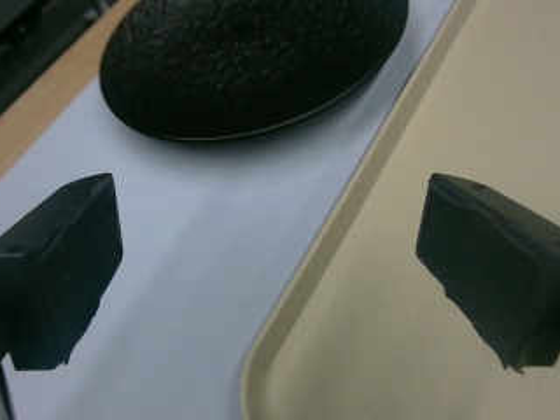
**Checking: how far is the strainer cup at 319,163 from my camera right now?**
Not in this picture

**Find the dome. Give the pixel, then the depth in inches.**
251,60, 10.1 inches

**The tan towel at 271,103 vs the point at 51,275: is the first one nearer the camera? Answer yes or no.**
Not visible

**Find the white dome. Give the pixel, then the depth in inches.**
Not in this picture

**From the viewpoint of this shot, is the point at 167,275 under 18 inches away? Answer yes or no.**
Yes

